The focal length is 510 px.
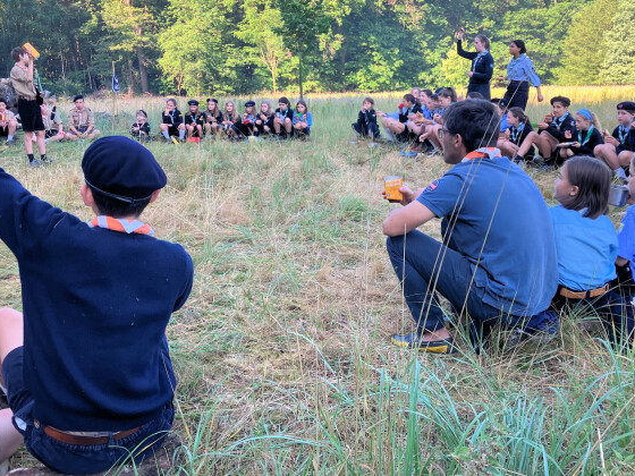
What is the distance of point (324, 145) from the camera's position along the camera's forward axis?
8.33 metres

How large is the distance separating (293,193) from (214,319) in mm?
2769

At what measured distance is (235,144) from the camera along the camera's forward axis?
321 inches

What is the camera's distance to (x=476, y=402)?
193cm

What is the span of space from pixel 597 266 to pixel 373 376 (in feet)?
4.29

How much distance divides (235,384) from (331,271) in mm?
1449

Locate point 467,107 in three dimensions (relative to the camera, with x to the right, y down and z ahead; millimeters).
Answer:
(720, -627, 2409)

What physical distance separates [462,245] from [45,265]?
5.83 ft

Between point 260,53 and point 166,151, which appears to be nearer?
point 166,151

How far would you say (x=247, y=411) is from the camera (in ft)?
6.84

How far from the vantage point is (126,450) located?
1.60 metres

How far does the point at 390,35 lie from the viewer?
3514cm

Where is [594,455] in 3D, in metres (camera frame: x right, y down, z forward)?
(0.80, 0.63, 1.43)

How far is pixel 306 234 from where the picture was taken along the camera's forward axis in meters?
4.41

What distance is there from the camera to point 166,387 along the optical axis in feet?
5.65

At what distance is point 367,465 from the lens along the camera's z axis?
55.8 inches

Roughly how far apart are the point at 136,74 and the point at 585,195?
35278 millimetres

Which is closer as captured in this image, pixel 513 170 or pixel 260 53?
pixel 513 170

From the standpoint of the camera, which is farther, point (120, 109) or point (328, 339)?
point (120, 109)

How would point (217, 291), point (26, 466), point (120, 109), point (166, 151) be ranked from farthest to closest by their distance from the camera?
1. point (120, 109)
2. point (166, 151)
3. point (217, 291)
4. point (26, 466)

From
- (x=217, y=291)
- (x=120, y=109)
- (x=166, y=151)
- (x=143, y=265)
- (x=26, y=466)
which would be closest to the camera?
(x=143, y=265)

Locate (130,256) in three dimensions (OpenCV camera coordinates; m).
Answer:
(-0.53, 0.05, 1.48)

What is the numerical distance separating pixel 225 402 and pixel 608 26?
4007 cm
